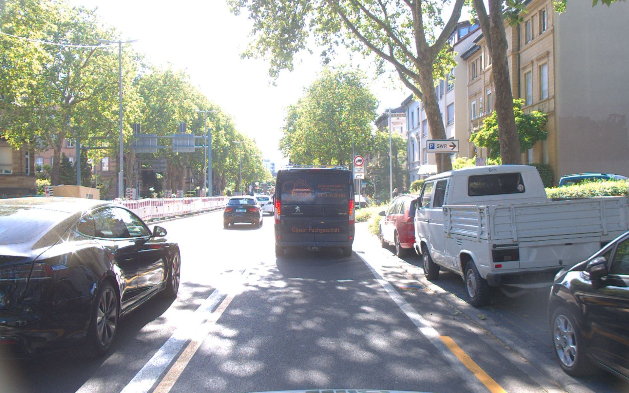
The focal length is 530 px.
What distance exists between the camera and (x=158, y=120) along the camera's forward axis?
200ft

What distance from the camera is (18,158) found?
49313 millimetres

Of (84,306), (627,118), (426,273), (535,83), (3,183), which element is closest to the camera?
(84,306)

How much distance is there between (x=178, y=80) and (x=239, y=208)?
146 feet

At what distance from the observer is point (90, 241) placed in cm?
507

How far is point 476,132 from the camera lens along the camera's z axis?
37935mm

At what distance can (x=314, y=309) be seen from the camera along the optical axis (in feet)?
23.4

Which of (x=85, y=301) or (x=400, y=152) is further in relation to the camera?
(x=400, y=152)

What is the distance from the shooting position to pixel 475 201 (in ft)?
27.5

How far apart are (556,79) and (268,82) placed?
16.9m

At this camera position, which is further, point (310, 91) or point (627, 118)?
point (310, 91)

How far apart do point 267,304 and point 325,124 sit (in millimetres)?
60446

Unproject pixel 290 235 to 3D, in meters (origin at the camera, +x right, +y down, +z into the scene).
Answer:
(-0.70, 0.96, 12.69)

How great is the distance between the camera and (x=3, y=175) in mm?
48252

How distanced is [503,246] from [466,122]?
39.3m

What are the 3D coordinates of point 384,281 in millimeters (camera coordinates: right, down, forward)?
(1166, 1523, 9539)

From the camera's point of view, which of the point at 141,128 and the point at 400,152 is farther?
the point at 400,152

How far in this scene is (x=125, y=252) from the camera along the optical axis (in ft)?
19.5

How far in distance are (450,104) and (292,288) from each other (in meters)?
40.2

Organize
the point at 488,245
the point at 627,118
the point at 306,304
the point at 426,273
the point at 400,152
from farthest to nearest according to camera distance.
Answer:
the point at 400,152
the point at 627,118
the point at 426,273
the point at 306,304
the point at 488,245

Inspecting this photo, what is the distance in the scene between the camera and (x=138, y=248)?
6.33 meters

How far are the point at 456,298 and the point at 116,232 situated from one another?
4.81m

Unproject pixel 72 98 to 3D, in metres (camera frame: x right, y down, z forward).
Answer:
(-21.43, -7.88, 45.82)
